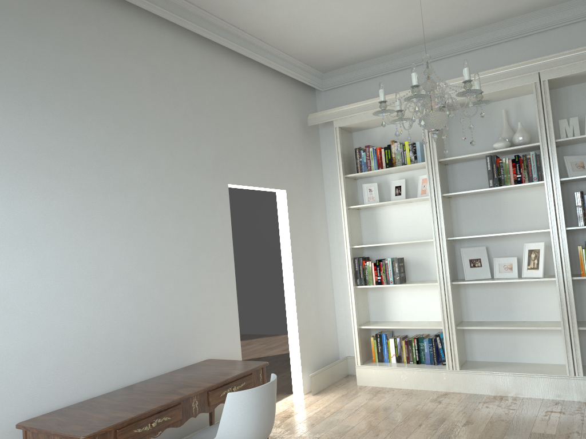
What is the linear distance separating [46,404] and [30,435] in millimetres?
270

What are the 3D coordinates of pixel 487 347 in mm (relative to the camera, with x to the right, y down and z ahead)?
(1841, 1214, 4794)

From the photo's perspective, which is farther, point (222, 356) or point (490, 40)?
point (490, 40)

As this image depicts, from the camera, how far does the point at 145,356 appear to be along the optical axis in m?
3.34

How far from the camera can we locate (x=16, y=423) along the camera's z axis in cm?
260

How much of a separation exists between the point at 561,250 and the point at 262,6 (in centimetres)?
311

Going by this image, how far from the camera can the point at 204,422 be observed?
12.2ft

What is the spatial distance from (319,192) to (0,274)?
356 cm

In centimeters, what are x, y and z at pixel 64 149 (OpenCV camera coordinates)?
(-135, -41, 300)

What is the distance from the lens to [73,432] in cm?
229

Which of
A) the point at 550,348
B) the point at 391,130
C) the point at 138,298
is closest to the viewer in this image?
the point at 138,298

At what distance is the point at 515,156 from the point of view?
438 centimetres

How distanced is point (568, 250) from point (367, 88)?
2.58m

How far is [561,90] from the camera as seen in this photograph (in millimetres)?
4488

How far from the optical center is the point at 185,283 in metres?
3.72

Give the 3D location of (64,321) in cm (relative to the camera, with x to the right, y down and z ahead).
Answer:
(-130, 58, 288)

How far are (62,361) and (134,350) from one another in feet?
1.66

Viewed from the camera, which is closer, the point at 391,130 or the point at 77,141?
the point at 77,141

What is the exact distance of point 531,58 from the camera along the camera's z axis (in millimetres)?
4615

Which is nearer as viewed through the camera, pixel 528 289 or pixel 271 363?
pixel 528 289

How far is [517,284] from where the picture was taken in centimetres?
467

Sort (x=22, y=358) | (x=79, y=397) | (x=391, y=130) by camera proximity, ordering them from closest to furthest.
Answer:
(x=22, y=358)
(x=79, y=397)
(x=391, y=130)

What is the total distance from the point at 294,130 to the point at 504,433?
10.9ft
